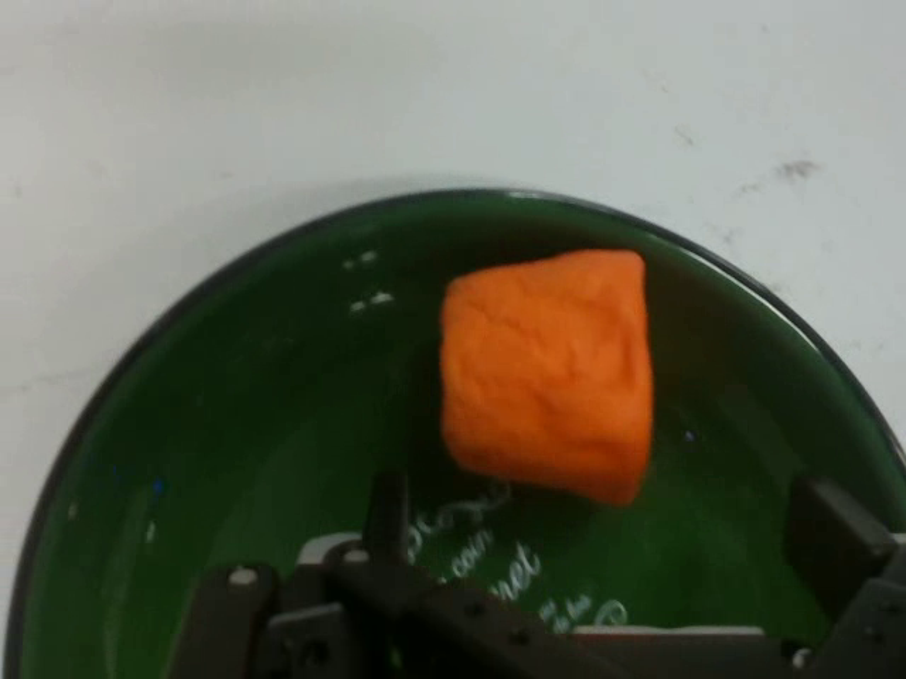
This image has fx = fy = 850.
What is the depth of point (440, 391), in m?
0.238
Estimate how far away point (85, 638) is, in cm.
21.3
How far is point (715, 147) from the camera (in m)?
0.258
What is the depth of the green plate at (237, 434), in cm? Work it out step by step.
Real size ≈ 20.1 cm
Edge pixels: (64, 448), (871, 402)
Size in the image = sqrt((871 - 64)^2 + (448 - 402)^2) = 808 px
Distance = focal length * real size / size in the image = 850 * 20.1 / 808 = 21.1 cm
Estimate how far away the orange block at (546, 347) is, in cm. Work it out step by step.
Real size ≈ 5.2 cm
Edge pixels: (546, 259), (546, 485)
Size in the image = 485 - 259 = 226 px
Distance = focal length * real size / size in the image = 850 * 5.2 / 226 = 19.6 cm
